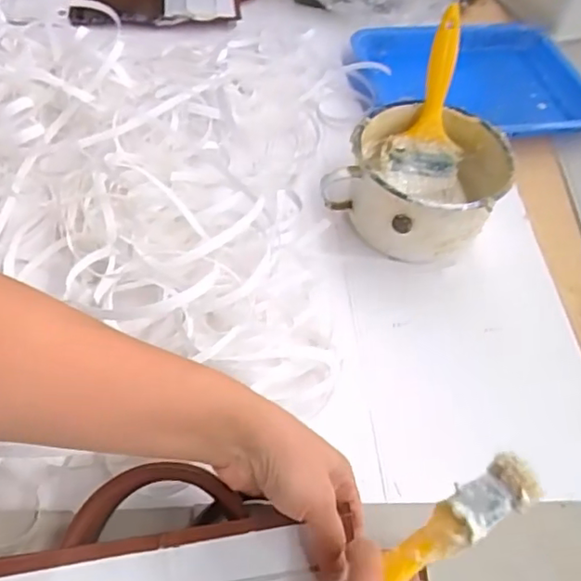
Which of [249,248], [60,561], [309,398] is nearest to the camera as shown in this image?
[60,561]

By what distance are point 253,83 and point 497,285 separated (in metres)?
0.351

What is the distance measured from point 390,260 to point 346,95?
0.256 metres

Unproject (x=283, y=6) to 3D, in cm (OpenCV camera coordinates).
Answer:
(-1.0, -39.0, 82.7)

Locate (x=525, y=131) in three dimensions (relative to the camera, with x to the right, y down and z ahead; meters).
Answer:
(0.268, -0.181, 0.687)

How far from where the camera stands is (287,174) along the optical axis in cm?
62.8

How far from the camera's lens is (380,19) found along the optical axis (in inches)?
31.66

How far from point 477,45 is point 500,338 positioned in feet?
1.447

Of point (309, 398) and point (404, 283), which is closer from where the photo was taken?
point (309, 398)

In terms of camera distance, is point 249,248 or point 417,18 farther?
point 417,18

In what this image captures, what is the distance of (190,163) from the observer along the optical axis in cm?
59.2

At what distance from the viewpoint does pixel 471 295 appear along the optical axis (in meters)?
0.561

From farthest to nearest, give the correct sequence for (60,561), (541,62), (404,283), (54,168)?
(541,62), (54,168), (404,283), (60,561)

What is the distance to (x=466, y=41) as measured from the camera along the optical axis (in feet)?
2.572

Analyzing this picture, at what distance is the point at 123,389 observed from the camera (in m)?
0.301

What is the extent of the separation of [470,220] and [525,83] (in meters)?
0.347

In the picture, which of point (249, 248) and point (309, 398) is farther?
point (249, 248)

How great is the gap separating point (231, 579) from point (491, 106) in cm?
64.7

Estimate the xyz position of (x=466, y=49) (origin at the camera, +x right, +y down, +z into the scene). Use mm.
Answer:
(229, -314, 786)

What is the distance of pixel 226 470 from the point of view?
0.342 meters

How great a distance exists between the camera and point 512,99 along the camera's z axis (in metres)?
0.766

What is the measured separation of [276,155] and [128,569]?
16.77 inches

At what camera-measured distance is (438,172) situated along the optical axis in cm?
59.8
